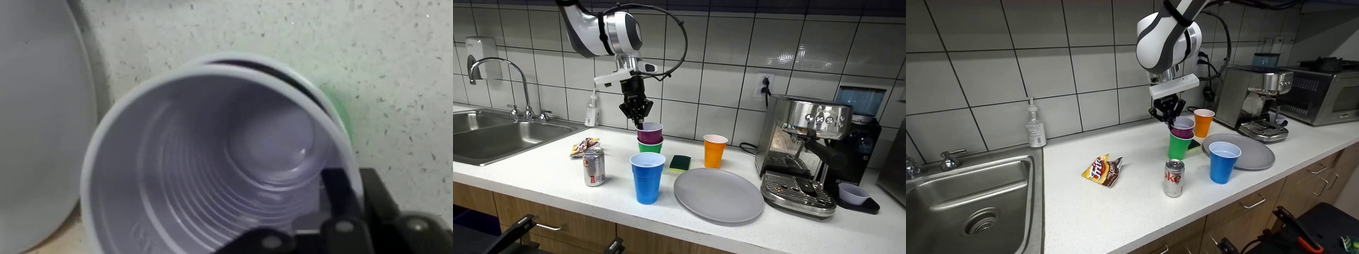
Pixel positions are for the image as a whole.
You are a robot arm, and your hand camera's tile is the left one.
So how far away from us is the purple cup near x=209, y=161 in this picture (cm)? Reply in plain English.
The distance between the lens and the purple cup near x=209, y=161 is 24.2 centimeters.
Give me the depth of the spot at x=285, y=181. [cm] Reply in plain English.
The z-distance from the camera to the spot at x=285, y=181 is 25.9 centimeters.
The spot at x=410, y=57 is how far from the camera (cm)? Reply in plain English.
The distance from the camera to the spot at x=410, y=57 is 29.2 centimeters.
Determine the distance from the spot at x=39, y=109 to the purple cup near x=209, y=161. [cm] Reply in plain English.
Straight-line distance, the spot at x=39, y=109 to the purple cup near x=209, y=161: 17.0 centimeters.
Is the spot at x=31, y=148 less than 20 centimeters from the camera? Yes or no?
No
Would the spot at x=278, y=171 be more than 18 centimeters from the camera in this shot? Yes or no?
Yes
